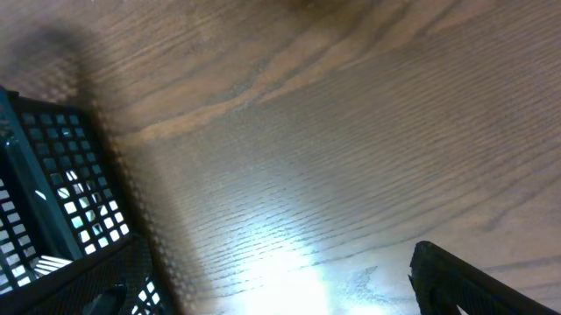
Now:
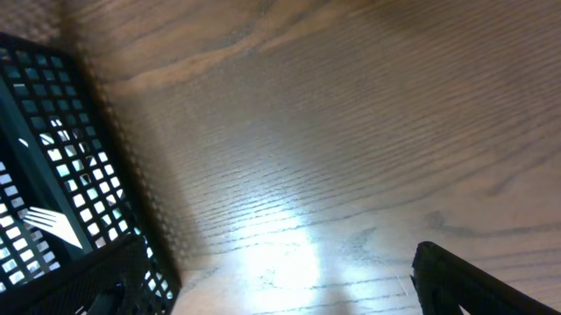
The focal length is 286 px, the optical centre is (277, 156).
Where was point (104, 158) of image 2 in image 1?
[115, 207]
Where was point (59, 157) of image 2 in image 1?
[74, 209]
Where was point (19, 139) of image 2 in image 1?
[36, 191]
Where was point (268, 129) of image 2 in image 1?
[269, 174]
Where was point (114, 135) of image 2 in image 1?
[123, 183]
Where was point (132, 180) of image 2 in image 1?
[140, 226]
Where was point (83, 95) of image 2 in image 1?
[96, 148]
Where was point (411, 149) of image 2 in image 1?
[406, 188]
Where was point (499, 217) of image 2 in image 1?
[497, 252]
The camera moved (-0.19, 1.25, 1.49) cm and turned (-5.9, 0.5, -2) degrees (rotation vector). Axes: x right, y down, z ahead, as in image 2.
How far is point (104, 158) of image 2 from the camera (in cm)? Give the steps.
Match in image 1: (115, 207)
Lens distortion: small
With the camera's turn undone = (115, 207) rotated by (5.9, -0.5, 2) degrees = (112, 172)
Shift in y = 172 - 158 = 14 px
Pixels from centre = 172 - 156 = 16 px
Depth = (focal length * move down - pixels from centre * move ahead) / shift = (286 * 1.25 - 16 * 1.49) / 14 = (357.5 - 23.84) / 14 = 333.66 / 14 = 23.8 cm
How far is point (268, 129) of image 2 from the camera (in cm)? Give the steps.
Match in image 1: (269, 174)
Lens distortion: small
With the camera's turn undone = (269, 174) rotated by (5.9, -0.5, 2) degrees = (266, 144)
Shift in y = 144 - 129 = 15 px
Pixels from centre = 144 - 156 = -12 px
Depth = (focal length * move down - pixels from centre * move ahead) / shift = (286 * 1.25 - (-12) * 1.49) / 15 = (357.5 - (-17.88)) / 15 = 375.38 / 15 = 25.0 cm
